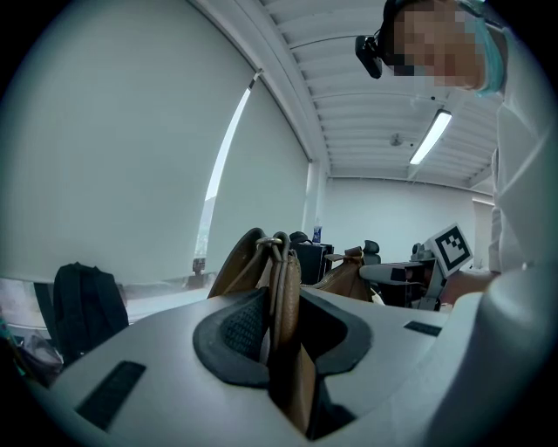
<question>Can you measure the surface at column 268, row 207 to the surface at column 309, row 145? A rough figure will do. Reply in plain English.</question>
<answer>Approximately 1.5 metres.</answer>
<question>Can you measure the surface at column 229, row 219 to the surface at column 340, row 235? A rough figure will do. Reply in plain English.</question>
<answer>Approximately 2.7 metres.</answer>
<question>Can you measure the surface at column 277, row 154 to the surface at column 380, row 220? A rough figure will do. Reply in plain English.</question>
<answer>Approximately 2.7 metres.</answer>
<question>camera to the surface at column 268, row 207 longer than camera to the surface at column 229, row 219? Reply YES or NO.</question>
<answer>YES</answer>
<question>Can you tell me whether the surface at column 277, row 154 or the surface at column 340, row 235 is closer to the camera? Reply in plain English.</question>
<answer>I'd say the surface at column 277, row 154.</answer>
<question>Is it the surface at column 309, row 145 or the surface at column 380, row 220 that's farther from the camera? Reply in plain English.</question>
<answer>The surface at column 380, row 220 is more distant.</answer>
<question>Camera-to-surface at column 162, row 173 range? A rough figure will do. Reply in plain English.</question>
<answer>Somewhere near 0.5 metres.</answer>
